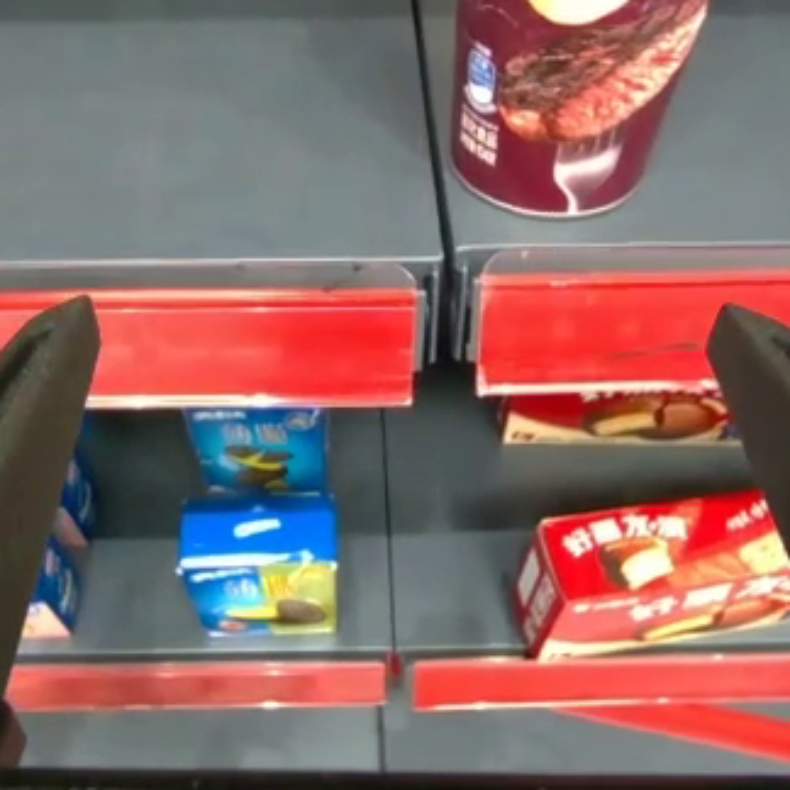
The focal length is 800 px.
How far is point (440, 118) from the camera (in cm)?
28.0
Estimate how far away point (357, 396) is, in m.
0.252
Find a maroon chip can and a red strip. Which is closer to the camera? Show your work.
Maroon chip can: at (588, 47), depth: about 20.4 cm
Red strip: at (186, 347), depth: about 24.6 cm
Depths: 20.4 < 24.6
Closer: maroon chip can
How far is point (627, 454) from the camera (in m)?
0.636
